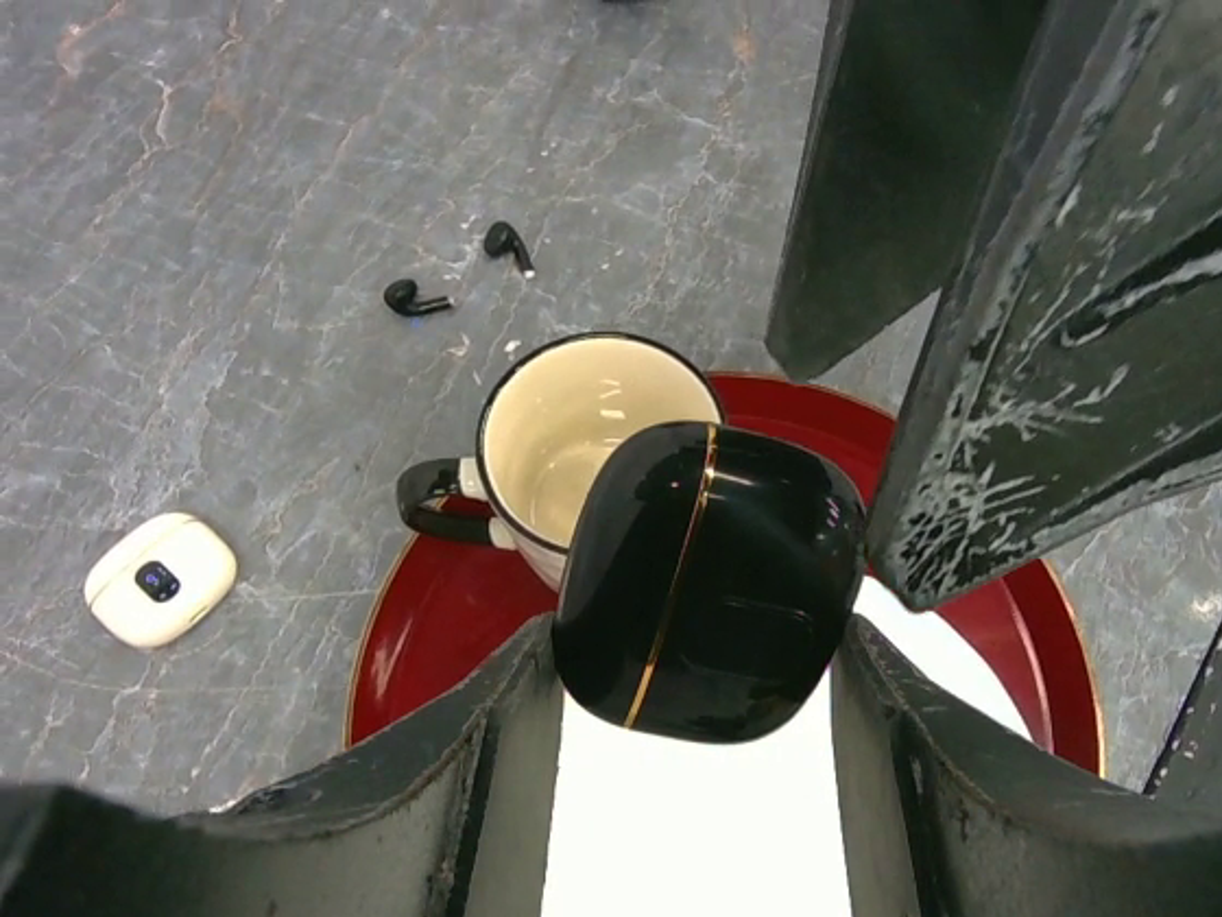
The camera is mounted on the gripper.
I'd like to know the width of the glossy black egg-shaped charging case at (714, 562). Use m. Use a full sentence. The real width of the glossy black egg-shaped charging case at (714, 562) is roughly 0.044 m.
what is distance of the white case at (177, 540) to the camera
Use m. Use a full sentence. The white case at (177, 540) appears at a camera distance of 0.347 m.
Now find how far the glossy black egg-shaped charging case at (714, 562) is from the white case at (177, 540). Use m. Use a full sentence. The estimated distance from the glossy black egg-shaped charging case at (714, 562) to the white case at (177, 540) is 0.313 m.
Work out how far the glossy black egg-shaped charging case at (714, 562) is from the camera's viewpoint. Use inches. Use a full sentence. The glossy black egg-shaped charging case at (714, 562) sits 4.8 in from the camera.
